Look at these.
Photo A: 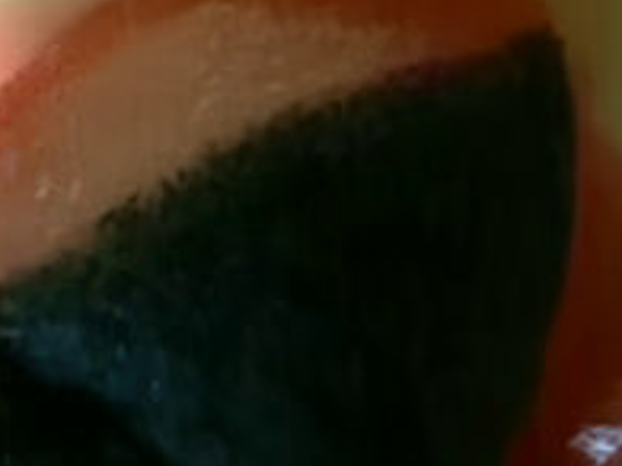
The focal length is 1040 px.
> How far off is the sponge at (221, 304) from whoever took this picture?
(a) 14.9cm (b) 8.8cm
b
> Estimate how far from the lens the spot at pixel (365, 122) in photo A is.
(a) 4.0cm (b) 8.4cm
b
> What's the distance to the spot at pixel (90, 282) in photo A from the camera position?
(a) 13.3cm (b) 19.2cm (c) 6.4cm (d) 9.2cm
d
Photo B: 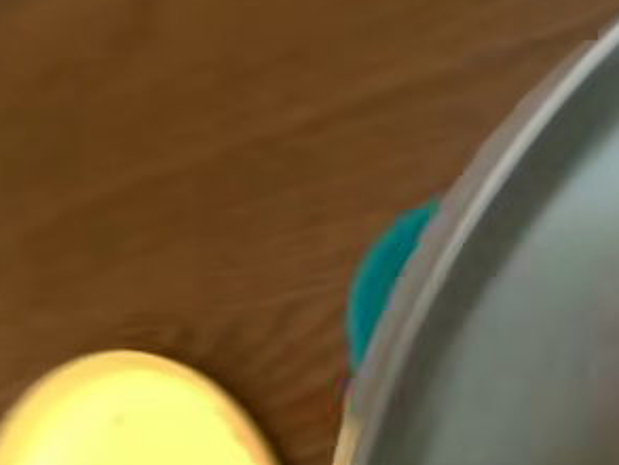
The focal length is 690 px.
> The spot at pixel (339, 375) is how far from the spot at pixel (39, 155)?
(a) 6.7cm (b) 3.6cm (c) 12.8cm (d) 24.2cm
d
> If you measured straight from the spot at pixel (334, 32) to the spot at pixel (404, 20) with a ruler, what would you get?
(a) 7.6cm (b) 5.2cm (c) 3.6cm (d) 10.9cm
c
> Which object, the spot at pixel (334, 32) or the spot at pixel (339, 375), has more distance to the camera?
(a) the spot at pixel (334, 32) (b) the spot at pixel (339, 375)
a
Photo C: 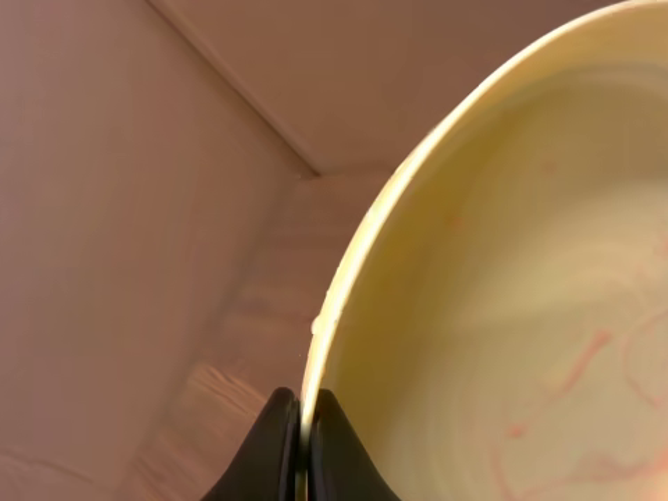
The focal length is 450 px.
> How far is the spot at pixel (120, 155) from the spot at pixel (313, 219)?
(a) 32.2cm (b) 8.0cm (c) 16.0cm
a
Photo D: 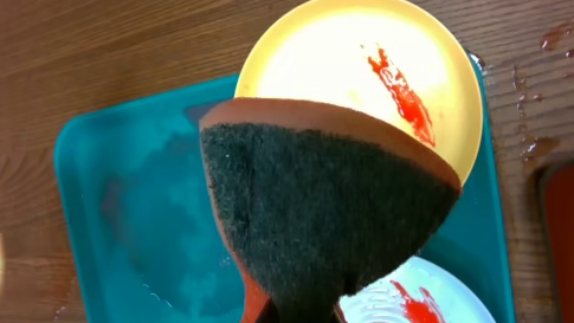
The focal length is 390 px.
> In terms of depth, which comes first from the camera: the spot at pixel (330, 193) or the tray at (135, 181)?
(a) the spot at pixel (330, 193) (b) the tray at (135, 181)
a
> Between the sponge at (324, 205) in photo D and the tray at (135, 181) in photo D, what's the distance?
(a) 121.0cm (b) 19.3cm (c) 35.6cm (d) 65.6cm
c
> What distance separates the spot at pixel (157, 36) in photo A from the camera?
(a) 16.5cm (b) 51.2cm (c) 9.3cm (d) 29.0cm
c
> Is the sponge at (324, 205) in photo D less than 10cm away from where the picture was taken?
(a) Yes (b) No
a
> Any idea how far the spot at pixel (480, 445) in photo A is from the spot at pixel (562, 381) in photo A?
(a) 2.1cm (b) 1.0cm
a
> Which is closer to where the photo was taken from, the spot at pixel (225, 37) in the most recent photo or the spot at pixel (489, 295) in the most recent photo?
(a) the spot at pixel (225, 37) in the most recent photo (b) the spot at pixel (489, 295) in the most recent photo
b
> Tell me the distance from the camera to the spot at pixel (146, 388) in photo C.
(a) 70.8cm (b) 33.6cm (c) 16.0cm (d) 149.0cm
a
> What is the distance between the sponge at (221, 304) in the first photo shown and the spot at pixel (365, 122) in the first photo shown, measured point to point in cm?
1.9cm.
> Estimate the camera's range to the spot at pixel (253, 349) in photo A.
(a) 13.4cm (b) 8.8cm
b
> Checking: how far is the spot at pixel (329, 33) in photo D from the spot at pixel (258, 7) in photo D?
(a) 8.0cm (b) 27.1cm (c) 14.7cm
a
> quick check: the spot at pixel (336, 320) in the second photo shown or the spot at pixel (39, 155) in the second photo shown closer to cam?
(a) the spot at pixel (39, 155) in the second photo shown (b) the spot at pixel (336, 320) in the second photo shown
b
